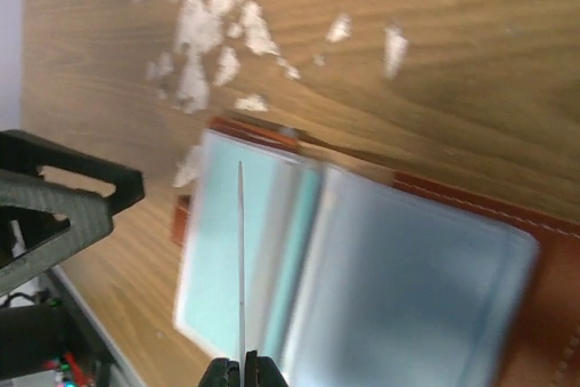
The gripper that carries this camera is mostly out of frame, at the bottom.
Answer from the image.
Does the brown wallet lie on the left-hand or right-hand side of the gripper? right
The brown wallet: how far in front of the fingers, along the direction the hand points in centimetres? 1.0 centimetres
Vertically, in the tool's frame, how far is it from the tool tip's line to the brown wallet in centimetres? up by 0.5 centimetres
